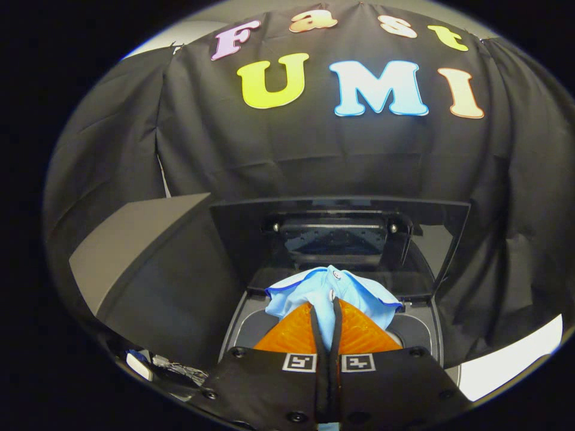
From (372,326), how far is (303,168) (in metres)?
0.770

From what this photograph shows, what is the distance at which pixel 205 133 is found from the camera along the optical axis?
2.616 feet

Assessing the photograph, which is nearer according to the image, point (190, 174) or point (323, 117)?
point (323, 117)

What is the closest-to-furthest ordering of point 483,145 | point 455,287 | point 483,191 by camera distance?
point 483,145 < point 483,191 < point 455,287

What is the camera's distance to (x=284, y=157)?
2.626 ft

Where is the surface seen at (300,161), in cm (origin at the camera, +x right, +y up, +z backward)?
(4.6, 25.4, -78.6)

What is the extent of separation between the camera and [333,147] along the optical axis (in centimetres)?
70.9

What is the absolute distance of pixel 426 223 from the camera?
0.214 meters

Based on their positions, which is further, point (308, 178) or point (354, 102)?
point (308, 178)

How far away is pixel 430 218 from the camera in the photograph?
20.8 cm

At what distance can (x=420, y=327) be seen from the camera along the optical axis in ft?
0.744

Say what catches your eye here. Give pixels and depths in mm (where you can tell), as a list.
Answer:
- washing machine lid (301, 239): 277 mm
- light blue garment (313, 291)
- open washing machine (421, 327): 225 mm

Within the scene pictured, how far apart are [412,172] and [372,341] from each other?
76.4 centimetres

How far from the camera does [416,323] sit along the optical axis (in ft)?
0.774

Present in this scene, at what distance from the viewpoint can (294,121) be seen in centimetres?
71.4

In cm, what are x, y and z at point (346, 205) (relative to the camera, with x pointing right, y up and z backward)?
(7.4, 1.5, -23.8)

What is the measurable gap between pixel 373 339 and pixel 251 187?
889 mm

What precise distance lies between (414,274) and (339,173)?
1.881 ft
